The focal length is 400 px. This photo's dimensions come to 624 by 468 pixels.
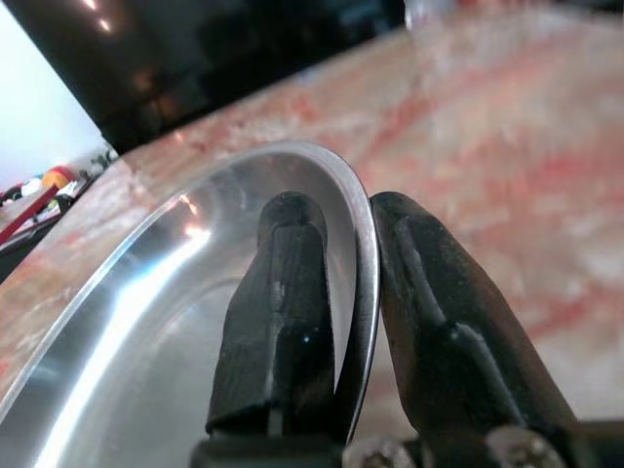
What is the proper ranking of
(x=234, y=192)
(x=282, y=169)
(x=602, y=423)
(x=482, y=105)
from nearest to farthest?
(x=602, y=423), (x=282, y=169), (x=234, y=192), (x=482, y=105)

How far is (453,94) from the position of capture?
1.462 feet

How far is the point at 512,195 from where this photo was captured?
276 mm

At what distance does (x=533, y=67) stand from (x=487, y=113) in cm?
9.1

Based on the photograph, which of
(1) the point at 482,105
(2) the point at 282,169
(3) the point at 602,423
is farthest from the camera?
(1) the point at 482,105

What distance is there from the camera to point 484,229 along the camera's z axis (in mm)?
259

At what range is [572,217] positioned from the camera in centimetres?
23.8

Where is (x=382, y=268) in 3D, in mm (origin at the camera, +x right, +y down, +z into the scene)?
(14, 7, 79)

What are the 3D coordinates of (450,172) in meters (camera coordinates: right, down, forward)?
(0.119, -0.052, 0.332)

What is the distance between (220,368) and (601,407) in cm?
16.2

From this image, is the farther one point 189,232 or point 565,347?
point 189,232

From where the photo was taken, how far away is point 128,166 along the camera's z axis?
0.884 metres

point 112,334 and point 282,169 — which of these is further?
point 112,334

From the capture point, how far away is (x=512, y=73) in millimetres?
422

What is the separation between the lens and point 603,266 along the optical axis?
7.99 inches

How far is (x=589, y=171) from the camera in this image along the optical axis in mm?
265

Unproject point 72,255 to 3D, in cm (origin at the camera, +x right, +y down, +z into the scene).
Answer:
(-36.1, 3.4, 59.0)

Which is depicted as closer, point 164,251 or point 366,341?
point 366,341

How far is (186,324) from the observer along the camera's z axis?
19.2cm

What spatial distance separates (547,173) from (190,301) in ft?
0.845

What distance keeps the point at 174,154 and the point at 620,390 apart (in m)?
0.784

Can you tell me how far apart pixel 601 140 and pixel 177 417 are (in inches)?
12.97

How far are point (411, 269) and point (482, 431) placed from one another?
0.027 metres
